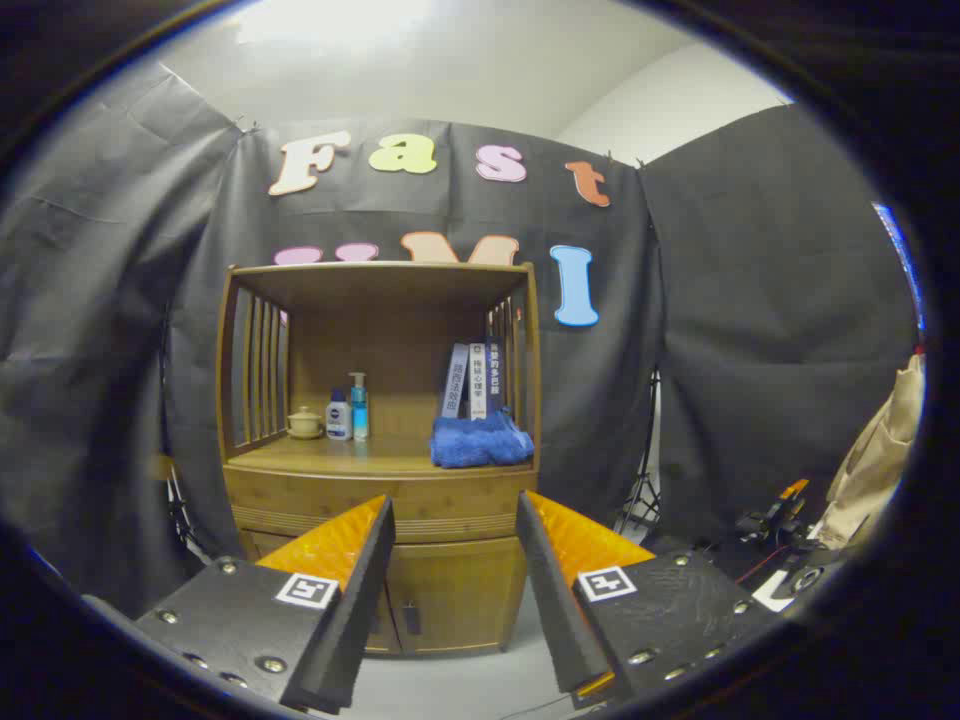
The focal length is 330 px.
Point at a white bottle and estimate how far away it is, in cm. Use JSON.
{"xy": [338, 418], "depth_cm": 74.5}
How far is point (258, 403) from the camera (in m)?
0.636
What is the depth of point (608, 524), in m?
1.117
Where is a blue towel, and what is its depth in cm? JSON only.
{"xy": [471, 443], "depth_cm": 51.9}
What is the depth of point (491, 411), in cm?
70.8
